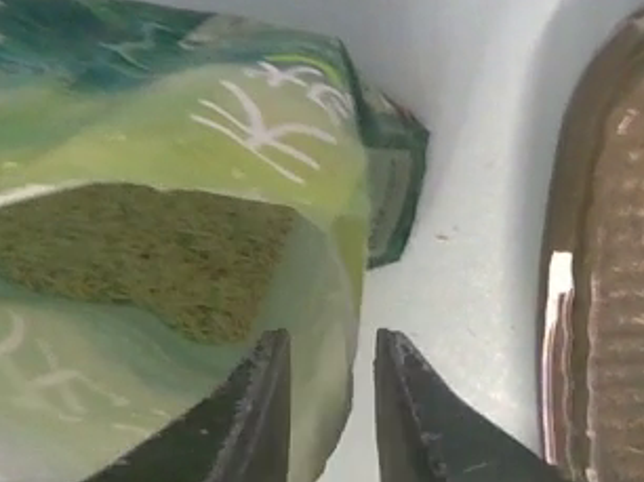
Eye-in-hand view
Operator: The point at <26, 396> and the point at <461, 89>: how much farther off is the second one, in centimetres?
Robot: Approximately 17.6 centimetres.
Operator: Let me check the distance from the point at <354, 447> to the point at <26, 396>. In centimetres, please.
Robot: Approximately 23.9 centimetres.
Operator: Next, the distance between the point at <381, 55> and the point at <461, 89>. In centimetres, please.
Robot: Approximately 3.9 centimetres.
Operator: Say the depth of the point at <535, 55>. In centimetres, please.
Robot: Approximately 35.7 centimetres.
